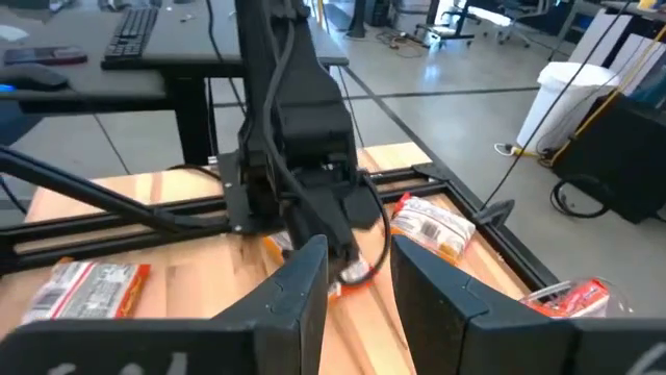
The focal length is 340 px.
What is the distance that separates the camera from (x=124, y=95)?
722 mm

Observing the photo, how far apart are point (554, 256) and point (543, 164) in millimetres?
963

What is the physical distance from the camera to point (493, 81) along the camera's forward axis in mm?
3718

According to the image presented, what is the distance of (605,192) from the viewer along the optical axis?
2.06m

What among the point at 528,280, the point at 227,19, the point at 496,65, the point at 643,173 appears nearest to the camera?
the point at 528,280

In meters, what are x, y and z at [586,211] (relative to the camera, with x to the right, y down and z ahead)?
(1.565, 0.139, 2.046)

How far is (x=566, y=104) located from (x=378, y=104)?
135.0 cm

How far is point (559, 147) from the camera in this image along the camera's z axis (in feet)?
7.78

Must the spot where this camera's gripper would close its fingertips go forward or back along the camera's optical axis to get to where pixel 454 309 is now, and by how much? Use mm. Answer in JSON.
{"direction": "back", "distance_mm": 46}

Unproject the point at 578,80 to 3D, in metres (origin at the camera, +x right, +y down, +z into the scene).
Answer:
(1.594, -0.700, 2.153)

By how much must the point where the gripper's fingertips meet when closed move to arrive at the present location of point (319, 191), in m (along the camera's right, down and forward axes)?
(-0.021, -0.017, 0.192)

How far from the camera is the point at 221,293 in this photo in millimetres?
460

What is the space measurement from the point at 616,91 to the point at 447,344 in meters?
2.59

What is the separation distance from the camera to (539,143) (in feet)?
8.10

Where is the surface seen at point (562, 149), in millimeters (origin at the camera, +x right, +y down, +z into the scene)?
(1529, -263, 2209)

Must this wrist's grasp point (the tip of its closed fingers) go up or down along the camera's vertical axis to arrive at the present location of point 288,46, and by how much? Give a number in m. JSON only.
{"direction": "up", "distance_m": 0.142}

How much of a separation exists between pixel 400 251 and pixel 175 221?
478 millimetres

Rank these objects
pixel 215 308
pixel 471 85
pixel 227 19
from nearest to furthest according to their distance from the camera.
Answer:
pixel 215 308 → pixel 227 19 → pixel 471 85

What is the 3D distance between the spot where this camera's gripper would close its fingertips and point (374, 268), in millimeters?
408

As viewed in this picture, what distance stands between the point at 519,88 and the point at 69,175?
4194 millimetres

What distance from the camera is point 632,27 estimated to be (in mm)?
2538

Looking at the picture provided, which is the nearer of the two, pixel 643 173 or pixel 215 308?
pixel 215 308

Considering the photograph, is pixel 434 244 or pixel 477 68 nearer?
pixel 434 244

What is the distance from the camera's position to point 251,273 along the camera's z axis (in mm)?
489

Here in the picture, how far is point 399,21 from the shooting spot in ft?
15.92

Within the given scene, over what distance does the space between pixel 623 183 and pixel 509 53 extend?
3.33m
